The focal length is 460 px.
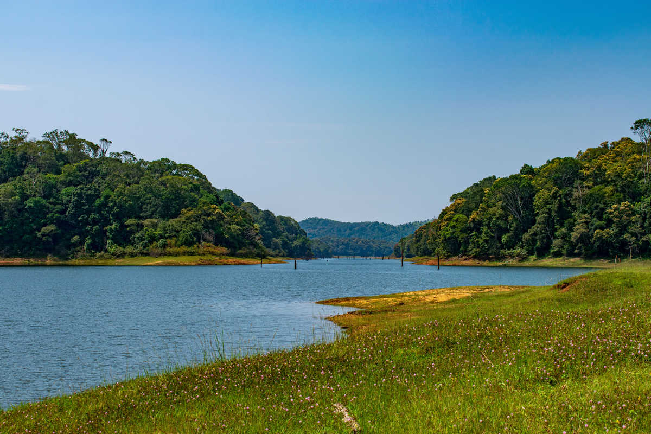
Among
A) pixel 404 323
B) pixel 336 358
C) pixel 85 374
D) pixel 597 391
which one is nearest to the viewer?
pixel 597 391

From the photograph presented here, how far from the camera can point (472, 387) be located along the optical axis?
1108 cm

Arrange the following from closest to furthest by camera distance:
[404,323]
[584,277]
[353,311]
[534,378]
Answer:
[534,378] → [404,323] → [584,277] → [353,311]

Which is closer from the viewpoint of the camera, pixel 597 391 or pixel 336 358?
pixel 597 391

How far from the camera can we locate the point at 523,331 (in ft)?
52.6

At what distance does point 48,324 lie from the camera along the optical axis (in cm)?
3356

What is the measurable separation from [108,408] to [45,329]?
23841 millimetres

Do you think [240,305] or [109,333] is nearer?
[109,333]

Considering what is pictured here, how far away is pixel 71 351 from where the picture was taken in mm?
24828

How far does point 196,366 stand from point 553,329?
1236cm

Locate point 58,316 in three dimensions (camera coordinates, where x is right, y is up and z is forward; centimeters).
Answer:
(-2186, -812, 3797)

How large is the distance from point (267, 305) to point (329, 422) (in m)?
38.1

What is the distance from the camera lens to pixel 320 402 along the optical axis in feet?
36.2

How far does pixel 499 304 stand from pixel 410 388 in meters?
20.1

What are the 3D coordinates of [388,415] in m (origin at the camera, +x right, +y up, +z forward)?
(1.33, -4.19, 9.75)

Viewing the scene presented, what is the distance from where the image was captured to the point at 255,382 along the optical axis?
1323 centimetres

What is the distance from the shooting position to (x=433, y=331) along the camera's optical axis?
59.8 ft

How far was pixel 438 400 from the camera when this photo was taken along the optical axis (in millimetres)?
10289

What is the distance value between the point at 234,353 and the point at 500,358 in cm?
1327

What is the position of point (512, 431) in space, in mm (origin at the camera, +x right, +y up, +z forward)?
(3395, -3888, 8414)

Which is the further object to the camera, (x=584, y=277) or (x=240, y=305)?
(x=240, y=305)

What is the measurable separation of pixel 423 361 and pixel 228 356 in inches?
412

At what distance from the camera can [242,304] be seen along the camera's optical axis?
47.6 m
